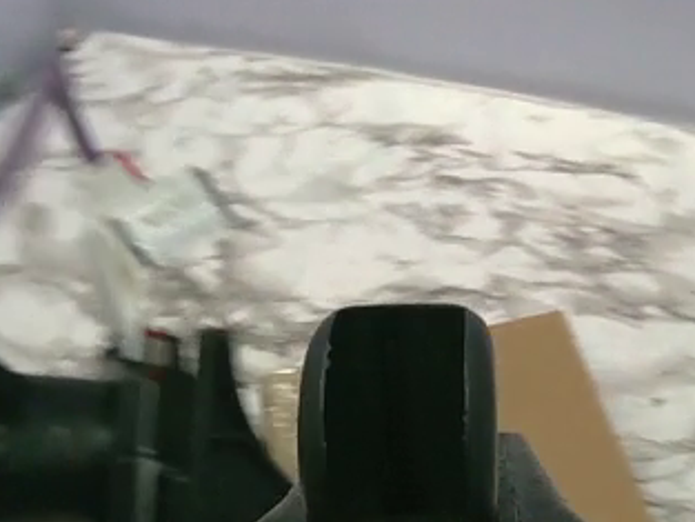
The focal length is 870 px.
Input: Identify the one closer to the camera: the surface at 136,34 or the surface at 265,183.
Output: the surface at 265,183
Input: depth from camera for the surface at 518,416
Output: 46.2 centimetres
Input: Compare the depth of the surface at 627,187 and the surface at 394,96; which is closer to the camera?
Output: the surface at 627,187
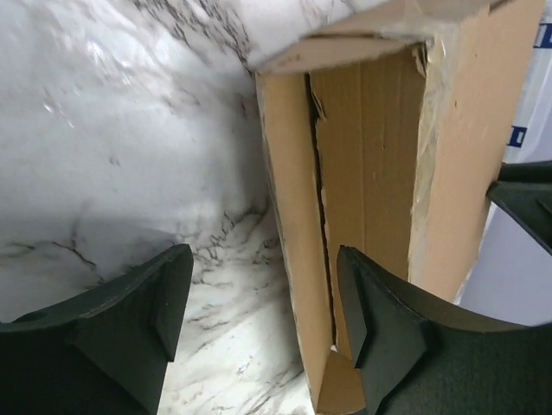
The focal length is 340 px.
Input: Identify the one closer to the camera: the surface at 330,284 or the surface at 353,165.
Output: the surface at 353,165
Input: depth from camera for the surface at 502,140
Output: 28.7 centimetres
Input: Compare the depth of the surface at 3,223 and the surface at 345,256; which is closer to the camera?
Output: the surface at 3,223
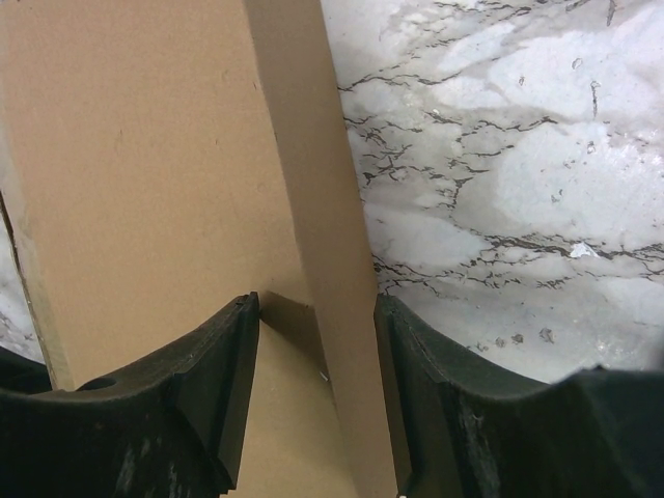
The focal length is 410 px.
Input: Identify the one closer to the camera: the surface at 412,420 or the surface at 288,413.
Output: the surface at 412,420
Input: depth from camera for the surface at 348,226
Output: 17.3 centimetres
